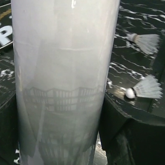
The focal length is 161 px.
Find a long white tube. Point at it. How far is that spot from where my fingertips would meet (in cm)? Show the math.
Where the fingertips would meet: pixel (59, 88), depth ≈ 14.9 cm
Long white tube: pixel (65, 66), depth ≈ 8.2 cm
Forward = object depth − fingertip depth = 8.2 − 14.9 = -6.7 cm
Right of the fingertips ≈ 0.4 cm
Down from the fingertips ≈ -2.0 cm
Distance = √(forward² + right² + down²) = √((-6.7)² + 0.4² + (-2.0)²) = 7.0 cm
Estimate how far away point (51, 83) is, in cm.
8.5
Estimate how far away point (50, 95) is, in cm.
8.7
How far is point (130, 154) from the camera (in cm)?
7.4
